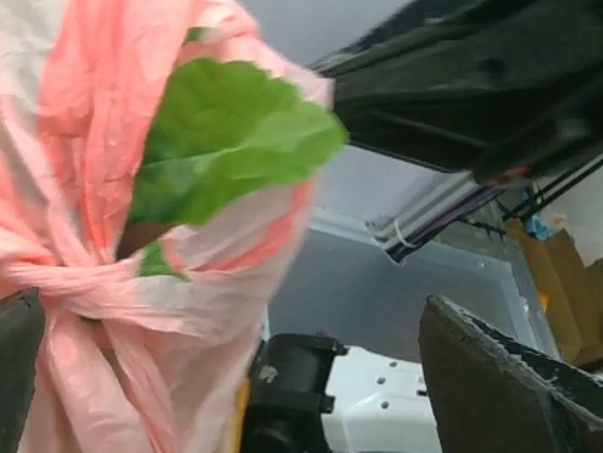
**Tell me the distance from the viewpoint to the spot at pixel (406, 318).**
About 0.776 meters.

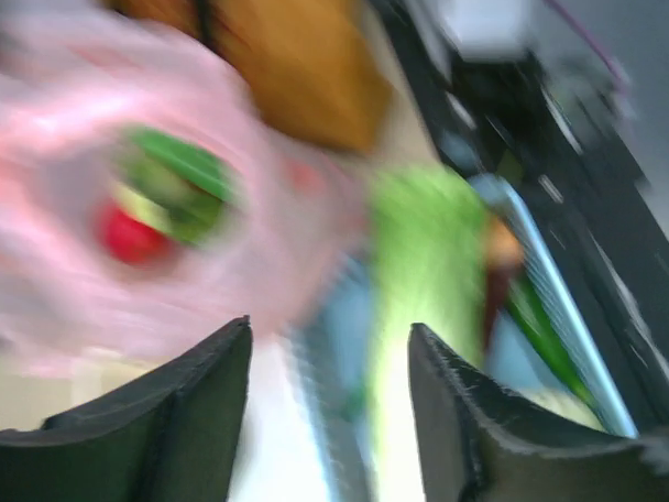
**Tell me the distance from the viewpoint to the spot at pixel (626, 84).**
About 0.443 meters.

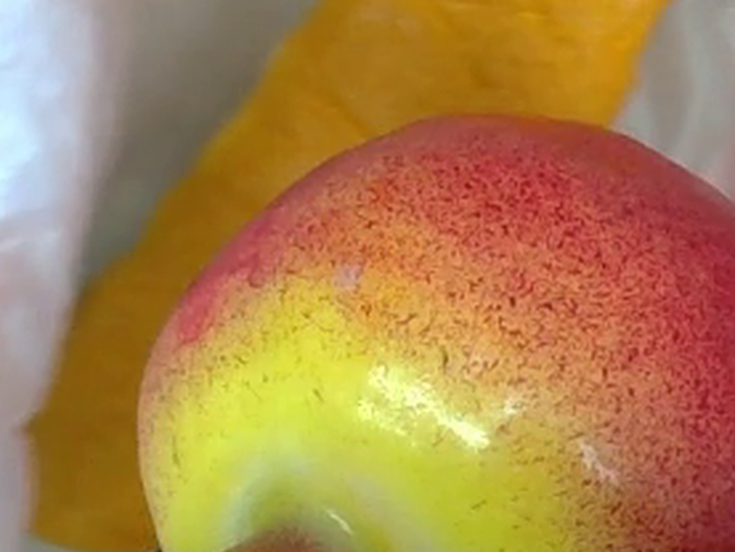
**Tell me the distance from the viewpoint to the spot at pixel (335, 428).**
About 0.100 meters.

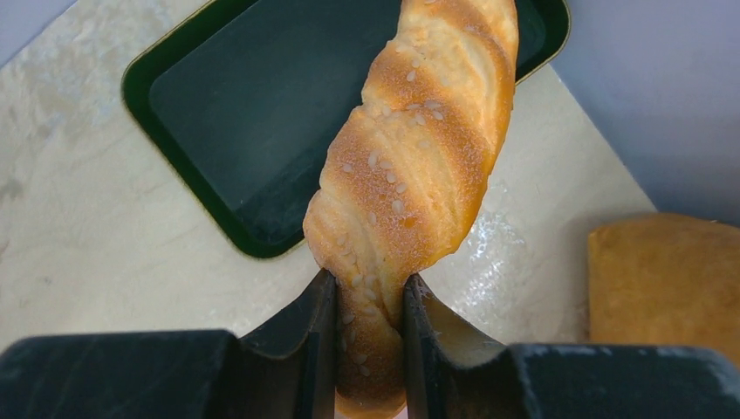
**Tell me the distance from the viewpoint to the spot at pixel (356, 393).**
About 0.117 meters.

